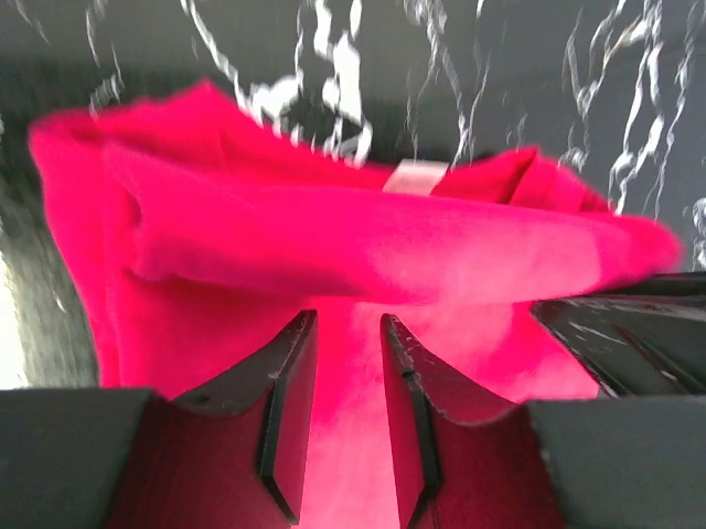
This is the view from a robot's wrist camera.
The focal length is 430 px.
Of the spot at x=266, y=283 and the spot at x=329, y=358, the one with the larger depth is the spot at x=329, y=358.
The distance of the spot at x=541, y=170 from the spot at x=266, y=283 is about 16 cm.
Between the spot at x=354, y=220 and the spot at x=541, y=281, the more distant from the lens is the spot at x=541, y=281.
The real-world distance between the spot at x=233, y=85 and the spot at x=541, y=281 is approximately 14 cm.
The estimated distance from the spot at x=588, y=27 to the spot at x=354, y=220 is 19 cm.
